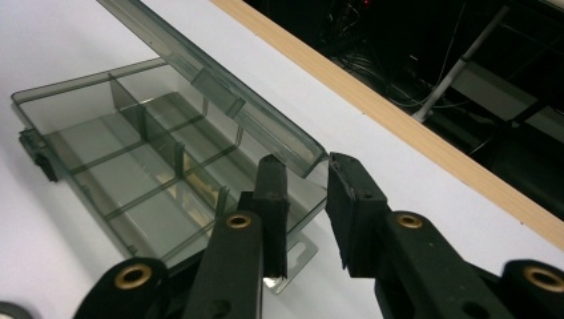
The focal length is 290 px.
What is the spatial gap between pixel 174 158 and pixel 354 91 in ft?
1.001

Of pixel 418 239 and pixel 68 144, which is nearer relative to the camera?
pixel 418 239

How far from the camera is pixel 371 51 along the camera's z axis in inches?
71.06

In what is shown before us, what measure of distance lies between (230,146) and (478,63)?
1480 mm

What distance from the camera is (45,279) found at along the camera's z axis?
0.165 m

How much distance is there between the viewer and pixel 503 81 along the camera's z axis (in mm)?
1267

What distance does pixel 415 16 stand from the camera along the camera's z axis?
5.006 ft

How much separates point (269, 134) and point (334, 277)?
0.138m

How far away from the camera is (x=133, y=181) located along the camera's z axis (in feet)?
0.716

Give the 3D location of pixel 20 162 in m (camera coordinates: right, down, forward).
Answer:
(-0.187, 0.003, 0.206)

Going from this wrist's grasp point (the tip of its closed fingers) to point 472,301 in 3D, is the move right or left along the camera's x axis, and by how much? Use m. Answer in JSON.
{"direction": "right", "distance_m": 0.023}

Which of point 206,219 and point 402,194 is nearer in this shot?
point 206,219

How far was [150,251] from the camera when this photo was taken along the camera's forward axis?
0.618 ft

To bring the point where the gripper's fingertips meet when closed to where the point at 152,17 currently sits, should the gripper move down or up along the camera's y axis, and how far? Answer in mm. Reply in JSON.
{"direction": "up", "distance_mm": 81}

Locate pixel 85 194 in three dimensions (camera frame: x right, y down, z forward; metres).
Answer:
(-0.112, 0.020, 0.164)

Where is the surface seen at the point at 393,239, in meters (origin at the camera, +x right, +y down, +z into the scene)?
(0.026, 0.019, 0.066)

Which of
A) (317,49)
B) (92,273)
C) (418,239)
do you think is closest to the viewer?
(418,239)

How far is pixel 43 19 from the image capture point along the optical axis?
319 mm

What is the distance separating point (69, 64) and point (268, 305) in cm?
29.2

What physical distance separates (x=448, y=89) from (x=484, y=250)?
1.563m

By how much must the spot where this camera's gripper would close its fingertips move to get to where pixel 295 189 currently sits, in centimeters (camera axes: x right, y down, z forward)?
(0.3, 1.9, 12.8)

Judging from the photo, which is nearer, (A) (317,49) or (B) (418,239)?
(B) (418,239)

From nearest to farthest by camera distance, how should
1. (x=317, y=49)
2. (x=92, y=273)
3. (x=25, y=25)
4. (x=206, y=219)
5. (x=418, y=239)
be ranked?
(x=418, y=239) → (x=92, y=273) → (x=206, y=219) → (x=25, y=25) → (x=317, y=49)

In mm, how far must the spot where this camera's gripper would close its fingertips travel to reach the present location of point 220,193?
95

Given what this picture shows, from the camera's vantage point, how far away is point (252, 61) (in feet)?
1.228

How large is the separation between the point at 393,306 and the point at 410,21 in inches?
71.25

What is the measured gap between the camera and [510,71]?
1.308m
